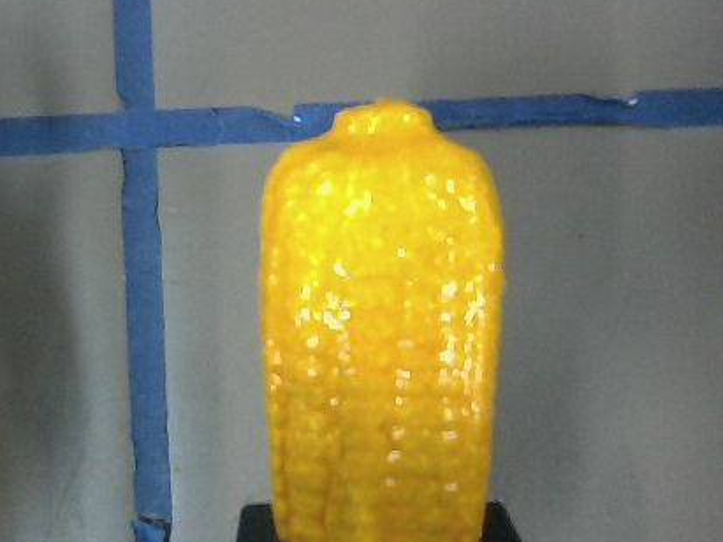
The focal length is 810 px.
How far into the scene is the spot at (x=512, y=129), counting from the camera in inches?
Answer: 8.4 in.
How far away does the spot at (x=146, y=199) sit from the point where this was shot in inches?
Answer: 8.3 in.
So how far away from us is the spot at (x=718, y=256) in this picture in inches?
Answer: 8.6 in.
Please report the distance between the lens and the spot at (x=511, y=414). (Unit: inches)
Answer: 8.6 in.
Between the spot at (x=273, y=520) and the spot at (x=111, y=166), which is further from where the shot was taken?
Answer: The spot at (x=111, y=166).
